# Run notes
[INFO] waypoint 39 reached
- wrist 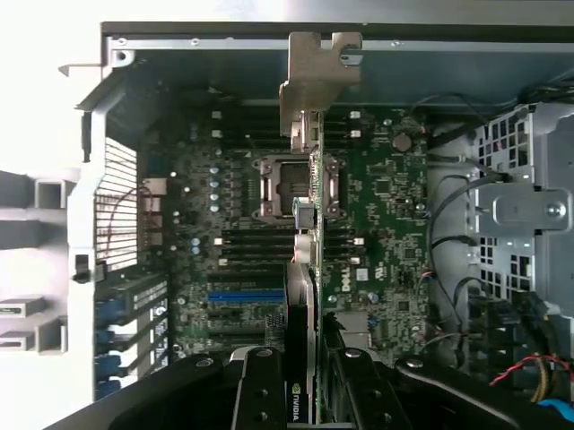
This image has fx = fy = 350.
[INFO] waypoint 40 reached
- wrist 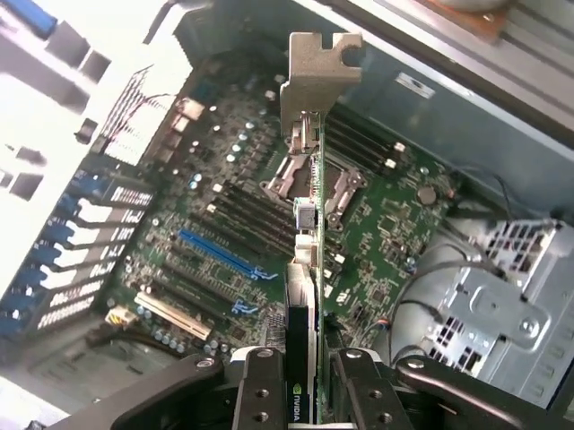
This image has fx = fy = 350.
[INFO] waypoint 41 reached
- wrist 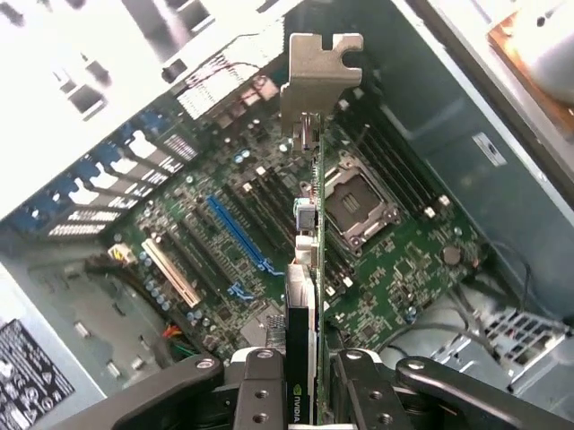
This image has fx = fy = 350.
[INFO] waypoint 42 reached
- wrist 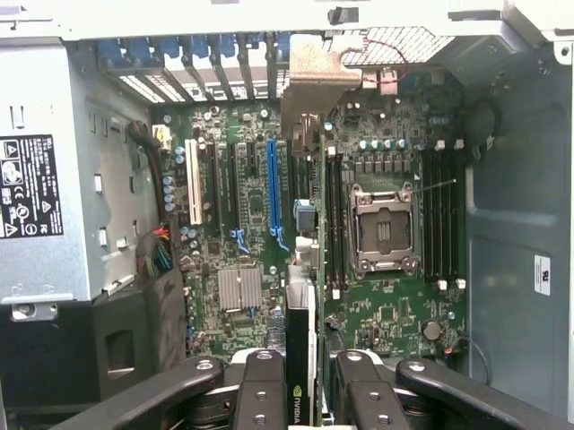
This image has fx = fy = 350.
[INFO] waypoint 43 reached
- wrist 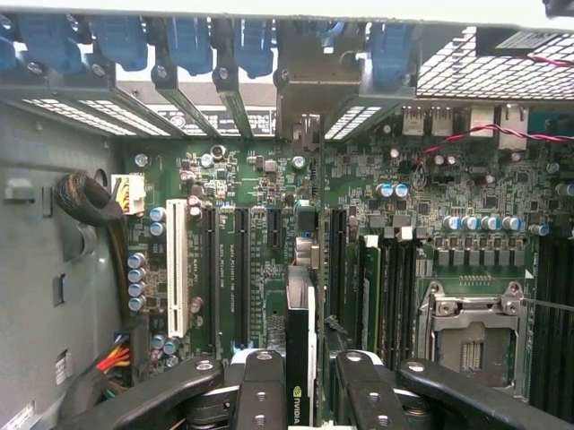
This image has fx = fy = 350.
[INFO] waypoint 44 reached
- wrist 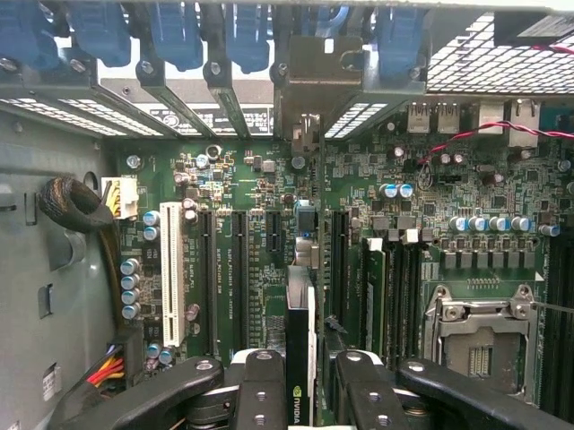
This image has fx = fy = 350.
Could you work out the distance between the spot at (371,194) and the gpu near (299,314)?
about 124 mm
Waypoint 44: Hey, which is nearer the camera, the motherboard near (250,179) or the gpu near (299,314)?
the gpu
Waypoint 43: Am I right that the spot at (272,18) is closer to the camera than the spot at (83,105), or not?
yes
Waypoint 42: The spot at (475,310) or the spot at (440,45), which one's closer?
the spot at (440,45)
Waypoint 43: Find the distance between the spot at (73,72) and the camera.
about 114 mm
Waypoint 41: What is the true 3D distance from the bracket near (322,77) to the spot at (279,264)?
about 281 mm
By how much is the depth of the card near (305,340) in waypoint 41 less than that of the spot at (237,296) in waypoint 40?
261 mm
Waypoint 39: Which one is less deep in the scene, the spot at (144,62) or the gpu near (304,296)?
the gpu near (304,296)
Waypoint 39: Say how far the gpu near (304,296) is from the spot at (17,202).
about 393 mm
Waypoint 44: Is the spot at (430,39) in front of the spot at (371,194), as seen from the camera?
yes
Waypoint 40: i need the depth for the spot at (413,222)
about 389 mm
